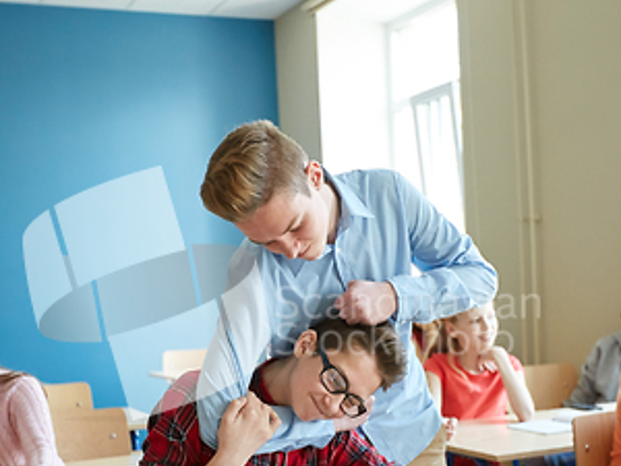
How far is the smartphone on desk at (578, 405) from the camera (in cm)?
354.7
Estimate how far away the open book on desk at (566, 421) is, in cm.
304.5
